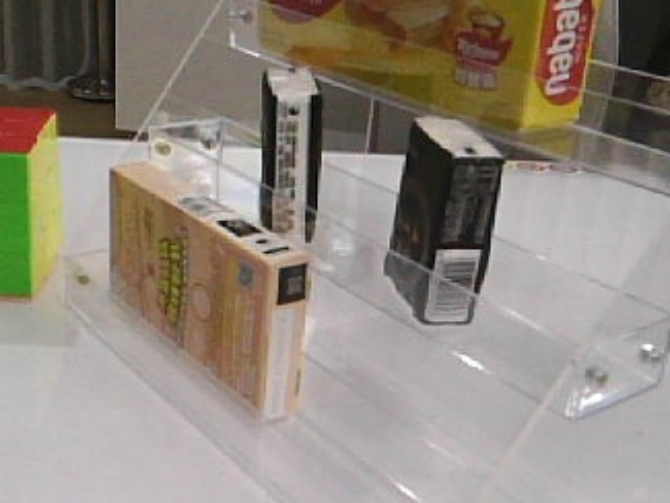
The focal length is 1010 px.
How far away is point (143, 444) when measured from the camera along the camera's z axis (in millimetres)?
457

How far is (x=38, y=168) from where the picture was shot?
57.2 cm

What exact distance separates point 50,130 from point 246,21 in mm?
136

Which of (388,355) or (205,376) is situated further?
(388,355)

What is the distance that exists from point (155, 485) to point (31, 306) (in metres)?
0.19

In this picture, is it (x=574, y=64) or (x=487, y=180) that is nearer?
(x=487, y=180)

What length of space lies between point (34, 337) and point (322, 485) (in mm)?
195

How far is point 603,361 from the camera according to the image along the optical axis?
368mm

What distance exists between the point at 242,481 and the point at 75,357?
138 mm

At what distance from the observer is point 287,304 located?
1.498 ft

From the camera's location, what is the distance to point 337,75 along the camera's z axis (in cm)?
52.8

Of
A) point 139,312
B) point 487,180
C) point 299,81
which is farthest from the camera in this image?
point 139,312

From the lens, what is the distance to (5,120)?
0.59m

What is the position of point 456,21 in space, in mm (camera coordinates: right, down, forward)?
(52, -99, 460)

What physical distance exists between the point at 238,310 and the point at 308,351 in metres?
0.09

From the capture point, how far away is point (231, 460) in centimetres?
45.2

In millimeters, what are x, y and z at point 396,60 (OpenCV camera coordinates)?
(28, -89, 494)

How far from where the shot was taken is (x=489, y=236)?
0.42 m

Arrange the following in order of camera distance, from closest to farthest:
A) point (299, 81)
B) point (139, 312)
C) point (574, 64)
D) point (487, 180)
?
point (487, 180), point (574, 64), point (299, 81), point (139, 312)

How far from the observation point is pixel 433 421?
503 mm

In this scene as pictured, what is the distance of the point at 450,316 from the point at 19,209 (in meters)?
0.27

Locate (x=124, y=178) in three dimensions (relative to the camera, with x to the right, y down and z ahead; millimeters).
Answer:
(-112, -39, 537)
